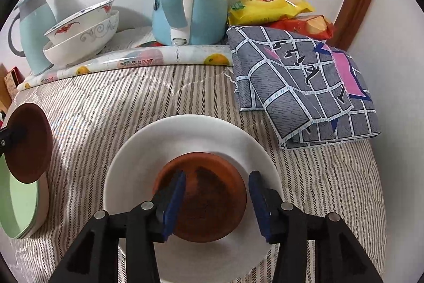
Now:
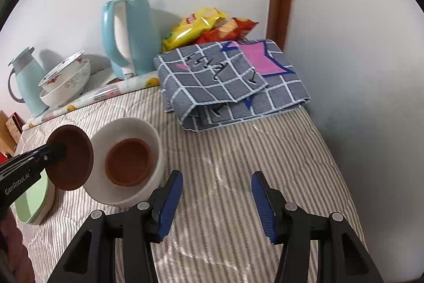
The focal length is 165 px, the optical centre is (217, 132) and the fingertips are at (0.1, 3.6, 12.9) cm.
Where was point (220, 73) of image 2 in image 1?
[312, 78]
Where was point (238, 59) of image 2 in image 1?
[329, 67]
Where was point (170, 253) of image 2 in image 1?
out of view
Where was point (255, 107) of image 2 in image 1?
[339, 130]
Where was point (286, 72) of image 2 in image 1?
[366, 98]
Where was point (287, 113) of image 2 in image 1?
[358, 142]
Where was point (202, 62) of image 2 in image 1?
[294, 56]
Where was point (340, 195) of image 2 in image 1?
[383, 238]
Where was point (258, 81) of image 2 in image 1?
[346, 101]
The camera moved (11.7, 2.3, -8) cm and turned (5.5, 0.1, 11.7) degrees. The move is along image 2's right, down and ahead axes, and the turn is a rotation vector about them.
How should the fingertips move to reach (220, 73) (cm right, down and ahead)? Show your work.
In image 1: (312, 78)
Lens distortion: too large to triangulate
Depth by eye ≈ 29.4 cm
Right of the camera ≈ 0.6 cm
Down from the camera ≈ -11.0 cm
Offset = (right, down, depth) - fingertips = (0.6, -11.0, 29.4) - (0.1, 3.6, 12.9) = (0.5, -14.6, 16.5) cm
Between the fingers? no
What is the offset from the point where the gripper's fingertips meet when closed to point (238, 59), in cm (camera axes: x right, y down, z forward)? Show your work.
In image 1: (329, 67)
Lens distortion: too large to triangulate
Depth by eye ≈ 29.5 cm
Right of the camera ≈ 4.1 cm
Down from the camera ≈ -14.1 cm
Offset = (right, down, depth) - fingertips = (4.1, -14.1, 29.5) - (0.1, 3.6, 12.9) = (4.0, -17.7, 16.6) cm
Between the fingers? no
